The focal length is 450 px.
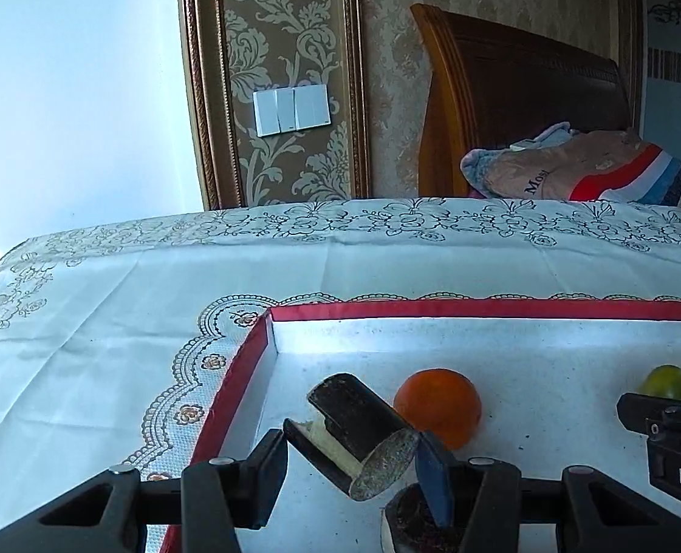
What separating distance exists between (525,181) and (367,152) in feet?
1.232

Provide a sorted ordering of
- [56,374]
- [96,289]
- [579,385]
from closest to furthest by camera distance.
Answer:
[579,385] < [56,374] < [96,289]

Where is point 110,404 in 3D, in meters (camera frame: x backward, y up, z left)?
(-0.253, -0.077, 0.146)

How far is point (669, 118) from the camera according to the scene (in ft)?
8.660

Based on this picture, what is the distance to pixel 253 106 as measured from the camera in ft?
2.666

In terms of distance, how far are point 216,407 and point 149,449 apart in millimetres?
58

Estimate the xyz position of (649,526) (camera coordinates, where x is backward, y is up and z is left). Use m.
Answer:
(-0.057, -0.042, -0.054)

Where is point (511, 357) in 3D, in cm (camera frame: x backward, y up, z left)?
(-26.9, -4.9, -10.7)

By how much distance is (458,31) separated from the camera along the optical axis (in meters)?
1.090

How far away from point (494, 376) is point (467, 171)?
3.035ft

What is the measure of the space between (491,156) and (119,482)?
116.3cm

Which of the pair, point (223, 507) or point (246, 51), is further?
point (246, 51)

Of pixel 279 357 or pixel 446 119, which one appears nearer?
pixel 279 357

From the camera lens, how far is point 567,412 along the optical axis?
22.3cm

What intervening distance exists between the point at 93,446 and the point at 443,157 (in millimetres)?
1103

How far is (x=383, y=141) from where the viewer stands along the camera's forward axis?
1126mm

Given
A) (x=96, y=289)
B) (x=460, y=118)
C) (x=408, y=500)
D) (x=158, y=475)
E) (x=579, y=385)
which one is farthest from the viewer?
(x=460, y=118)

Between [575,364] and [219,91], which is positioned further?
[219,91]

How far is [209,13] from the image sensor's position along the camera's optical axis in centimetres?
68.3

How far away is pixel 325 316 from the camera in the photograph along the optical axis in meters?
0.276

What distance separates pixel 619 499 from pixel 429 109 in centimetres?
119.0

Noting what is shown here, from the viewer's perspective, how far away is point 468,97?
3.598 feet

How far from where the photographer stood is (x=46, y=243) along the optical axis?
1.816ft
